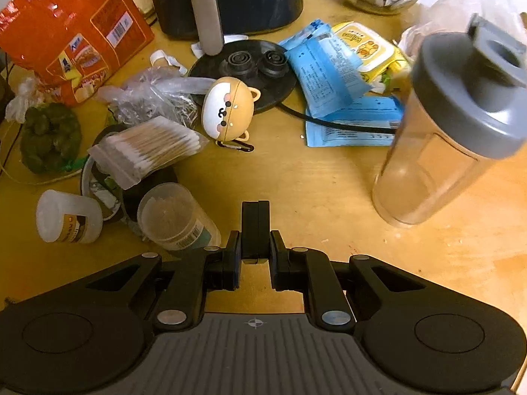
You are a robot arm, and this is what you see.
If the photo is cropped starting at the upper edge, would the shaker be removed before the white jar?
A) no
B) yes
B
If the image is split into two equal columns numbered 0 and 1 from the left, which holds the shaker, column 1 or column 0?
A) column 1
B) column 0
A
